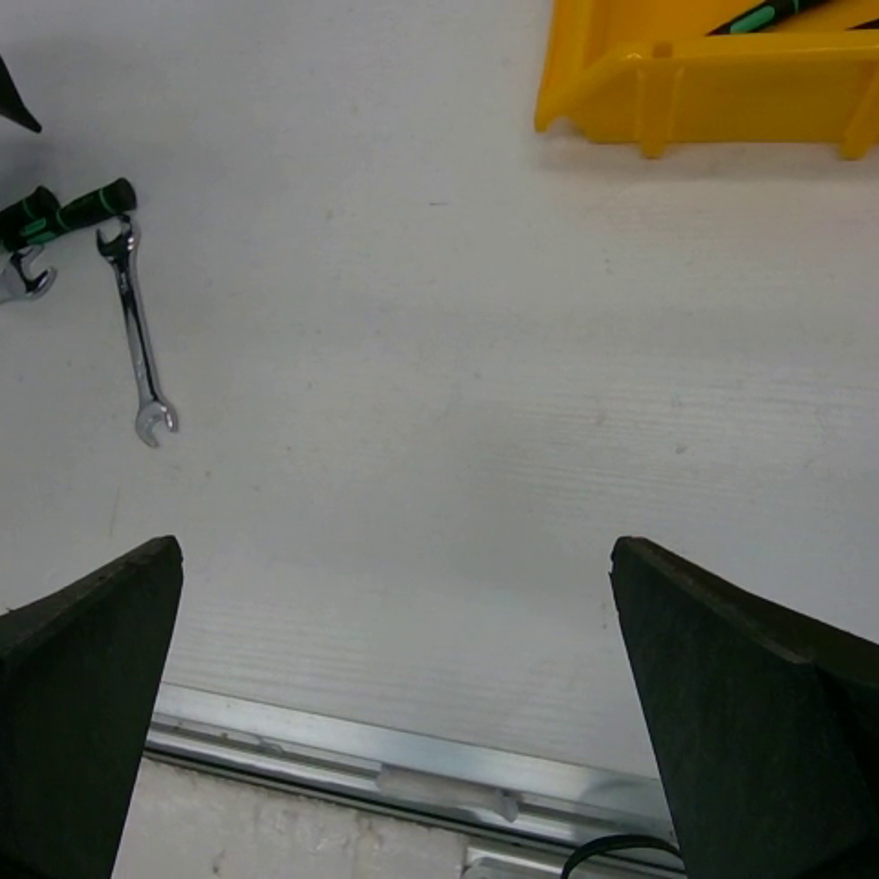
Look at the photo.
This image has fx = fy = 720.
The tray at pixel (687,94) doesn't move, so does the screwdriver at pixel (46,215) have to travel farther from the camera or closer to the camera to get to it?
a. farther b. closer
b

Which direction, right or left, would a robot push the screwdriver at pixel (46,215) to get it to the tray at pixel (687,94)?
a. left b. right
b

